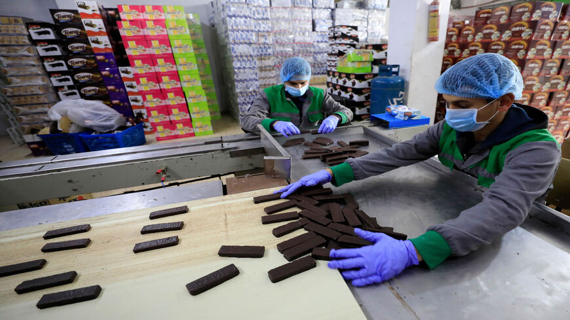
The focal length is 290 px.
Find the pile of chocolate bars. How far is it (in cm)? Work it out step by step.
Pixel: (319, 224)
Opposite edges: (261, 221), (407, 235)
Span in pixels = sqrt((407 - 261)**2 + (235 - 221)**2) = 147 px
Actual span ~ 36.1 cm
Distance = focal length * actual span / span in pixels = 290 * 36.1 / 147 = 71.2 cm
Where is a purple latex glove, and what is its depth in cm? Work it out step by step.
Pixel: (374, 259)
Opposite edges: (328, 266), (415, 252)
Span in pixels = sqrt((415 - 328)**2 + (266 - 252)**2) = 88 px
Actual span ~ 17.9 cm
Distance = focal length * actual span / span in pixels = 290 * 17.9 / 88 = 59.0 cm
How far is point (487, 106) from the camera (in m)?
0.747
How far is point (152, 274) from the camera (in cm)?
60.1
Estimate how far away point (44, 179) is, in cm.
105.9
